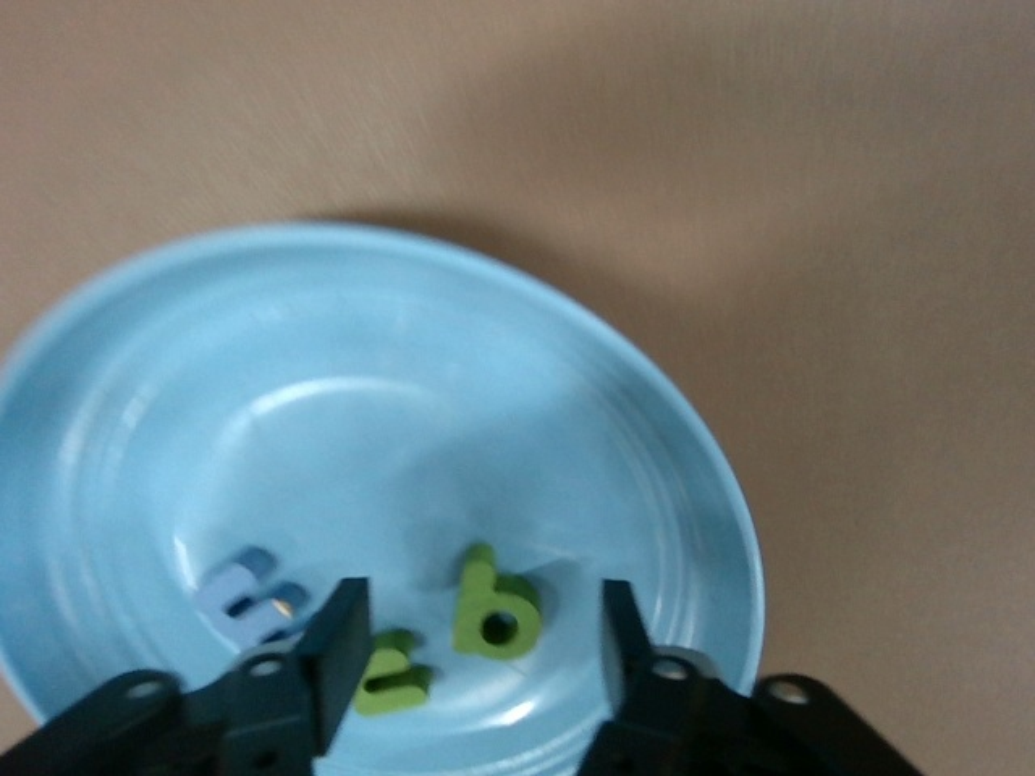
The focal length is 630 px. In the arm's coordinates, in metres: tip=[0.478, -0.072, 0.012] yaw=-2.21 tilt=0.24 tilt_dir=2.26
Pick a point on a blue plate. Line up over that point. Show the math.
Blue plate: pixel (406, 388)
Where the gripper would land: (485, 620)
Gap right in the image ≈ -0.017 m
Gap up in the image ≈ 0.063 m
Image right, in the arm's axes = (cos(yaw), sin(yaw)) = (cos(-2.21), sin(-2.21)) = (-0.597, -0.803)
Image up, in the arm's axes = (-sin(yaw), cos(yaw)) = (0.803, -0.597)
Move = gap right * image right + gap up * image up = -0.017 * (-0.597, -0.803) + 0.063 * (0.803, -0.597) = (0.061, -0.024) m
Goal = tip + move = (0.478, -0.072) + (0.061, -0.024) = (0.539, -0.096) m
Length of the move = sqrt(0.061^2 + (-0.024)^2) = 0.066 m
Already lined up (within 0.02 m)? 0.066 >= 0.02, so no
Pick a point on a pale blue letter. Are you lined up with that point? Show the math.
Pale blue letter: pixel (246, 590)
Where the gripper would land: (485, 620)
Gap right in the image ≈ -0.067 m
Gap up in the image ≈ 0.005 m
Image right, in the arm's axes = (cos(yaw), sin(yaw)) = (cos(-2.21), sin(-2.21)) = (-0.597, -0.803)
Image up, in the arm's axes = (-sin(yaw), cos(yaw)) = (0.803, -0.597)
Move = gap right * image right + gap up * image up = -0.067 * (-0.597, -0.803) + 0.005 * (0.803, -0.597) = (0.044, 0.051) m
Goal = tip + move = (0.478, -0.072) + (0.044, 0.051) = (0.522, -0.021) m
Length of the move = sqrt(0.044^2 + 0.051^2) = 0.067 m
Lined up (within 0.02 m)? 0.067 >= 0.02, so no
